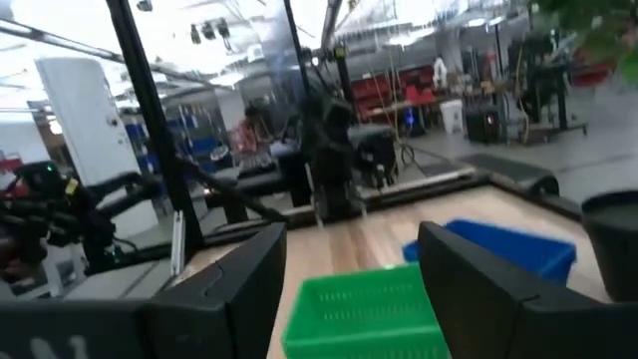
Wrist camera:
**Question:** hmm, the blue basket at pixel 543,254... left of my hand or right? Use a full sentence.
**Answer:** To reach the blue basket at pixel 543,254, the hand has to go right.

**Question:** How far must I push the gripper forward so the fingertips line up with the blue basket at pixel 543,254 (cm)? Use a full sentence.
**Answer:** In the gripper's forward direction, the gap from the tips to the blue basket at pixel 543,254 measures 21.1cm.

